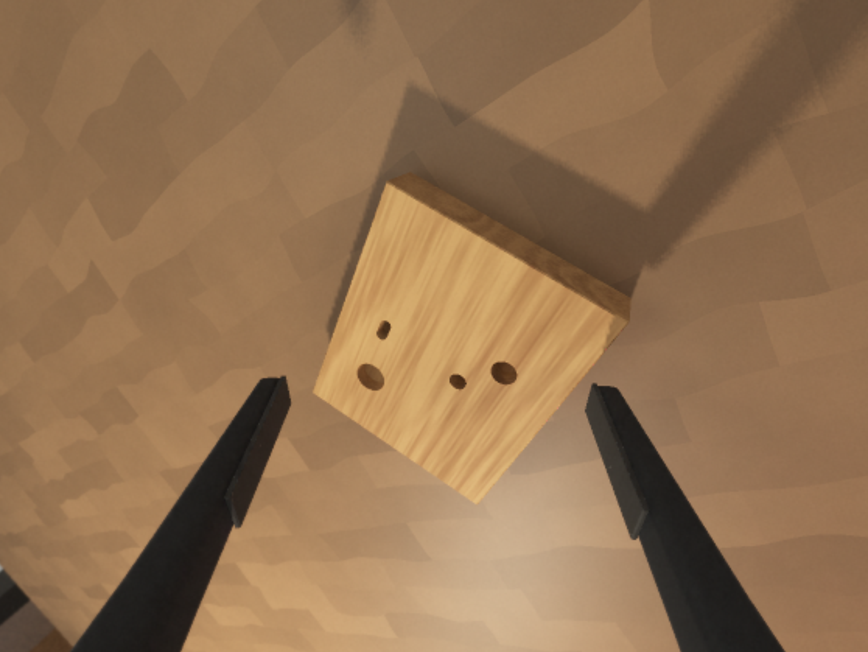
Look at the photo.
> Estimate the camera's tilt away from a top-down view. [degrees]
36
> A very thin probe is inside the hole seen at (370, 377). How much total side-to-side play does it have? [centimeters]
1.4
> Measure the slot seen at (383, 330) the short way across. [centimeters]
0.5
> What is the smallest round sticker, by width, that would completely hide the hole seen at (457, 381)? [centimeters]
0.7
